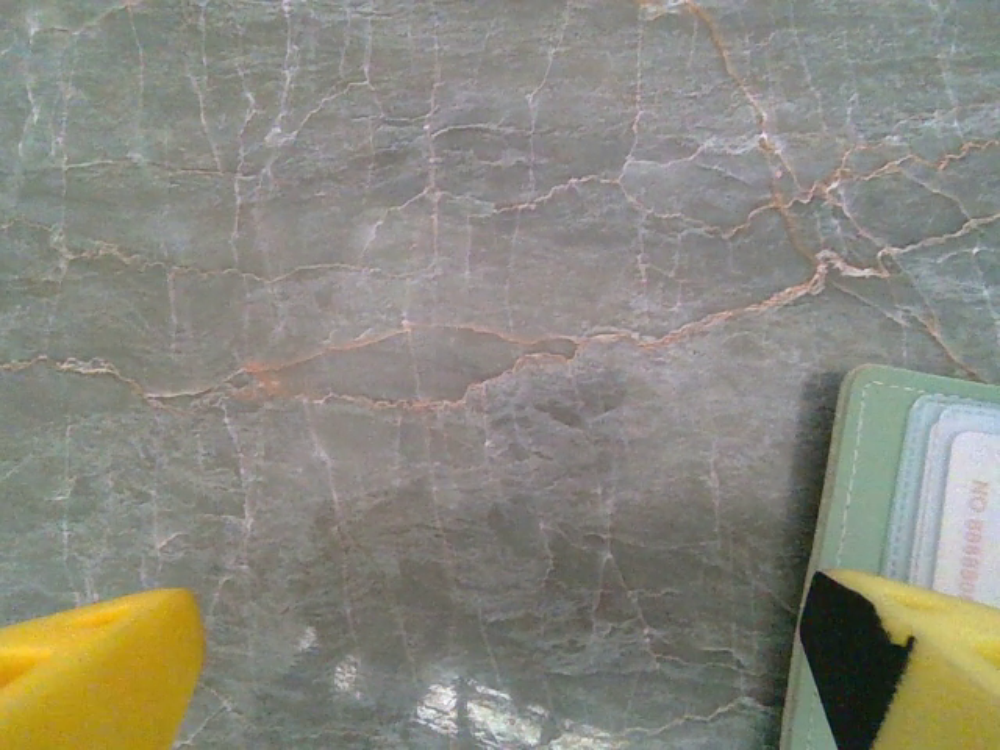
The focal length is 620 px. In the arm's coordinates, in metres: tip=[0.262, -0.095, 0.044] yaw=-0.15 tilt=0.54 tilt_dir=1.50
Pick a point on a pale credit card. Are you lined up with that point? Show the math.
Pale credit card: pixel (966, 571)
Where the gripper would land: (510, 557)
Error right in the image ≈ 0.084 m
Error up in the image ≈ 0.000 m
Image right, in the arm's axes = (cos(yaw), sin(yaw)) = (cos(-0.15), sin(-0.15)) = (0.989, -0.149)
Image up, in the arm's axes = (-sin(yaw), cos(yaw)) = (0.149, 0.989)
Move = error right · image right + error up · image up = 0.084 · (0.989, -0.149) + 0.000 · (0.149, 0.989) = (0.083, -0.013) m
New position = tip + move = (0.262, -0.095) + (0.083, -0.013) = (0.345, -0.108) m
Distance to move = √(0.083² + (-0.013)²) = 0.084 m
Lined up (within 0.02 m)? 0.084 ≥ 0.02, so no
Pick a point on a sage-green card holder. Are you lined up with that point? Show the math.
Sage-green card holder: pixel (891, 407)
Where the gripper would land: (510, 557)
Error right in the image ≈ 0.075 m
Error up in the image ≈ 0.030 m
Image right, in the arm's axes = (cos(yaw), sin(yaw)) = (cos(-0.15), sin(-0.15)) = (0.989, -0.149)
Image up, in the arm's axes = (-sin(yaw), cos(yaw)) = (0.149, 0.989)
Move = error right · image right + error up · image up = 0.075 · (0.989, -0.149) + 0.030 · (0.149, 0.989) = (0.079, 0.018) m
New position = tip + move = (0.262, -0.095) + (0.079, 0.018) = (0.341, -0.077) m
Distance to move = √(0.079² + 0.018²) = 0.081 m
Lined up (within 0.02 m)? 0.081 ≥ 0.02, so no
